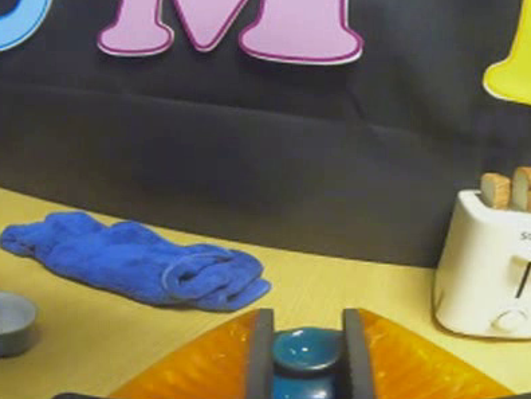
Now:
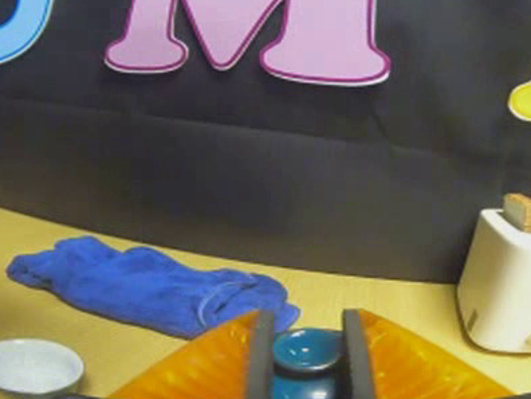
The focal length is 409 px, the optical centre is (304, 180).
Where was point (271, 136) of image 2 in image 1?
[249, 114]
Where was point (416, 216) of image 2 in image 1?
[392, 196]
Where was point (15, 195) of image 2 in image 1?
[16, 175]
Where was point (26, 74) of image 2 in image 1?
[27, 59]
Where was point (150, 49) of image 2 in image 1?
[139, 33]
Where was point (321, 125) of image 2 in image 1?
[296, 104]
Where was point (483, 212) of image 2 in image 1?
[460, 194]
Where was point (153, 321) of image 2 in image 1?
[123, 287]
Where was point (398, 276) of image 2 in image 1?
[376, 257]
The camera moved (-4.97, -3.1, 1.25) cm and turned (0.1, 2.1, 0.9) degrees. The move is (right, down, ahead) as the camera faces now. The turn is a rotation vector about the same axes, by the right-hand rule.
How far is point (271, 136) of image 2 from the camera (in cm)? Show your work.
Match in image 1: (249, 114)
Lens distortion: too large to triangulate
Estimated depth ≈ 49.6 cm
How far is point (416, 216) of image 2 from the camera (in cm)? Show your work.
Match in image 1: (392, 196)
Lens distortion: too large to triangulate
Estimated depth ≈ 51.0 cm
